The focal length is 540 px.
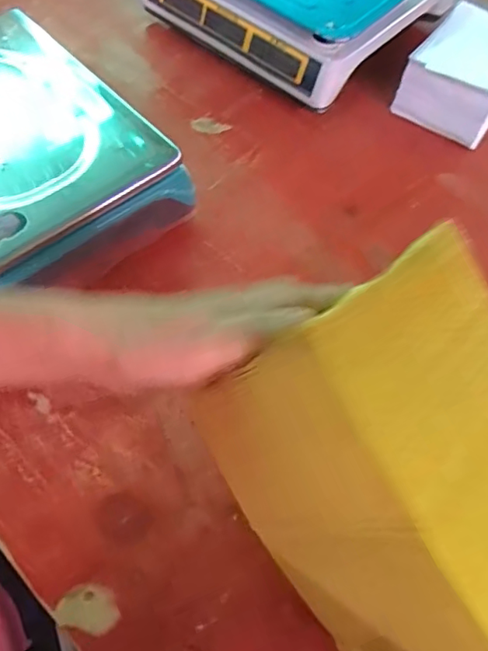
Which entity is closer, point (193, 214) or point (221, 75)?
point (193, 214)

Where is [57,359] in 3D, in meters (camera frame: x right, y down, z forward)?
(-0.104, 0.018, 0.295)

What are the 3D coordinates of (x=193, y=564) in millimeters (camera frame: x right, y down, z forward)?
(-39, 180, 420)

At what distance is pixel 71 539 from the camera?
0.418 meters

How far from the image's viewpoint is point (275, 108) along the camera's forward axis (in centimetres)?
68.1

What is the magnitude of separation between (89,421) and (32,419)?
4.9 centimetres

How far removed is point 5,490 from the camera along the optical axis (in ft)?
1.412

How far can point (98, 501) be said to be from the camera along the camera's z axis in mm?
432

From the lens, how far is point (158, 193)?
493 millimetres

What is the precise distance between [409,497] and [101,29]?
2.489 ft

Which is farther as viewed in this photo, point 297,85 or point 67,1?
point 67,1

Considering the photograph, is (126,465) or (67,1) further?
(67,1)

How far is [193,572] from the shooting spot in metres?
0.418

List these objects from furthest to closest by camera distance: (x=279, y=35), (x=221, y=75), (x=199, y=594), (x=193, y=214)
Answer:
(x=221, y=75), (x=279, y=35), (x=193, y=214), (x=199, y=594)

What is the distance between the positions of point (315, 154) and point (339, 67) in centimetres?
10.3

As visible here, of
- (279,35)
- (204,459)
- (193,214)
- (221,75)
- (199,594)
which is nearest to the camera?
(199,594)

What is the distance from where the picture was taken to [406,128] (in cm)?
68.1

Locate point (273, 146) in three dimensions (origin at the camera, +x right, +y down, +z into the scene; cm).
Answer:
(3.4, -21.6, 64.0)

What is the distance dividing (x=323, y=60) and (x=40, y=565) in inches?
22.95

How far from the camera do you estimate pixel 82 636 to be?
39.0 centimetres

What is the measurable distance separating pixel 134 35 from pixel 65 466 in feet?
1.985

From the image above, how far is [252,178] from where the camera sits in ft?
2.021

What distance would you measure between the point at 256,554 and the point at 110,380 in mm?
212
